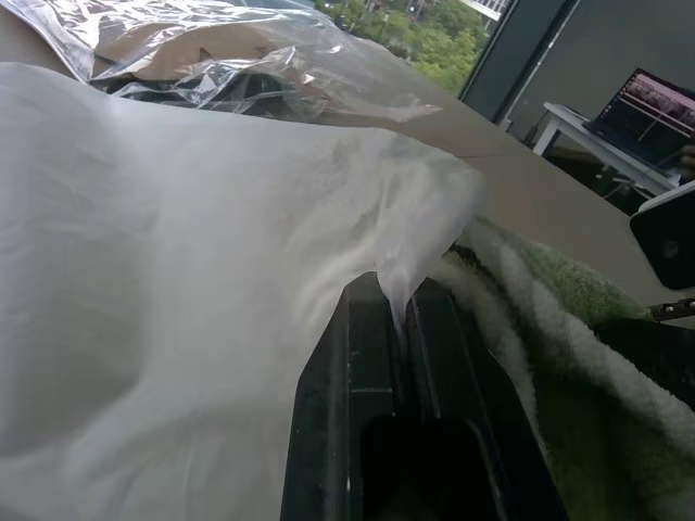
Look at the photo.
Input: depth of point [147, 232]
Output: Around 115 mm.
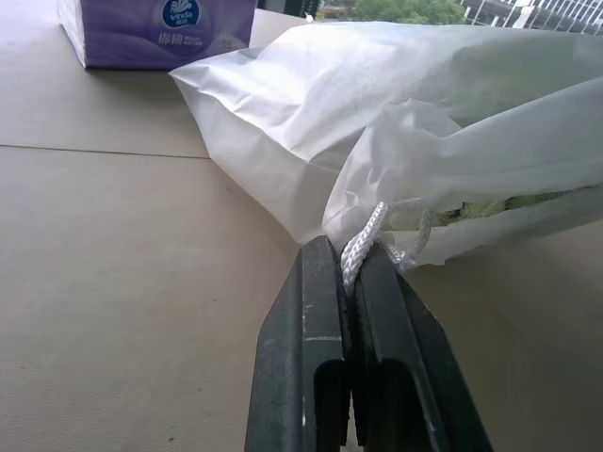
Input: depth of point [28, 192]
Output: Around 174 mm.
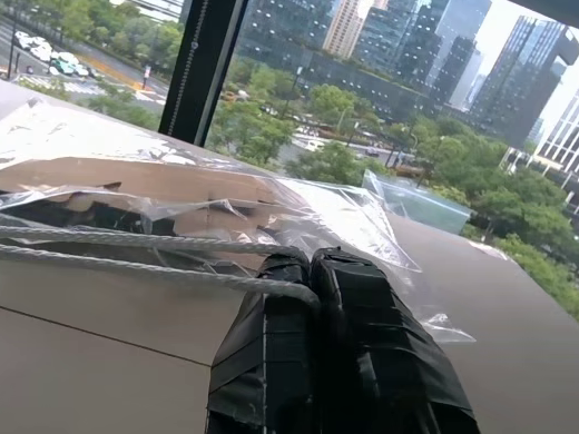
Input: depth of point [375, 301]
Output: Around 72 mm.
